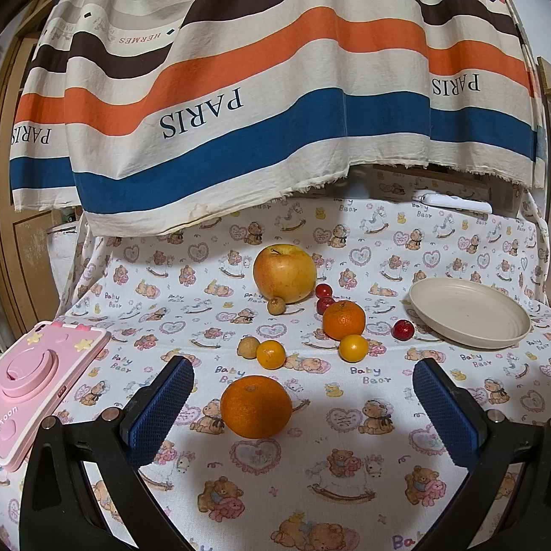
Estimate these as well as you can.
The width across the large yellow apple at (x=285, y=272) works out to 0.09 m.
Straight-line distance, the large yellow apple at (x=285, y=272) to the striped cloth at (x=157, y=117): 0.28 m.
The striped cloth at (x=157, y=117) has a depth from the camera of 0.26 m.
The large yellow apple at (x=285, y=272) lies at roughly 0.33 m from the camera.
